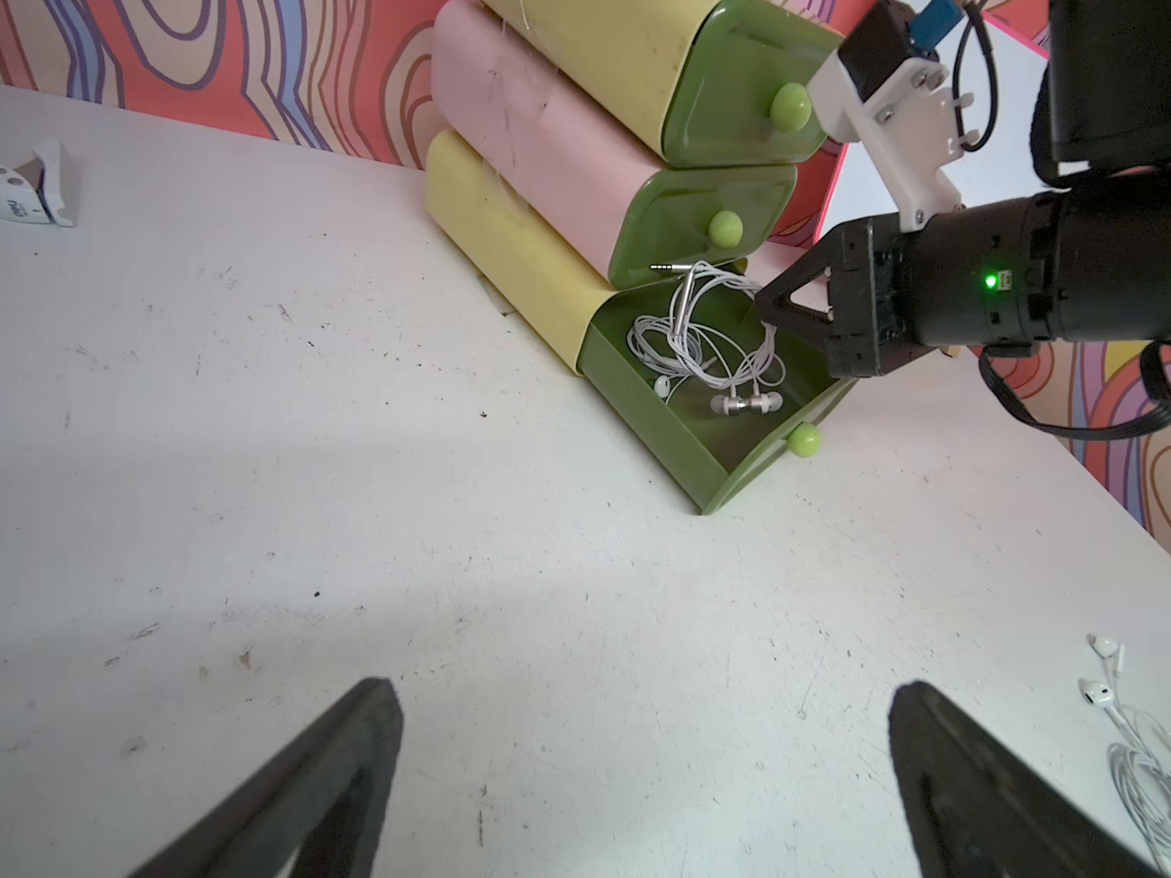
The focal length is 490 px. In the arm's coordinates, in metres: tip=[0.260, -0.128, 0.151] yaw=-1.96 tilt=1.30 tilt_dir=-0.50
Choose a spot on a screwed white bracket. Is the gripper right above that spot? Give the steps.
Screwed white bracket: at (902, 128)
Where the gripper would land: (524, 841)
Error right in the image ≈ 0.094 m
Error up in the image ≈ 0.226 m
Image right, in the arm's axes = (cos(yaw), sin(yaw)) = (cos(-1.96), sin(-1.96)) = (-0.379, -0.925)
Image up, in the arm's axes = (-sin(yaw), cos(yaw)) = (0.925, -0.379)
Move = error right × image right + error up × image up = 0.094 × (-0.379, -0.925) + 0.226 × (0.925, -0.379) = (0.173, -0.173) m
Target = tip + move = (0.260, -0.128) + (0.173, -0.173) = (0.433, -0.301) m
Length of the move = √(0.173² + (-0.173)²) = 0.245 m
Lined up (within 0.02 m)? 0.245 ≥ 0.02, so no
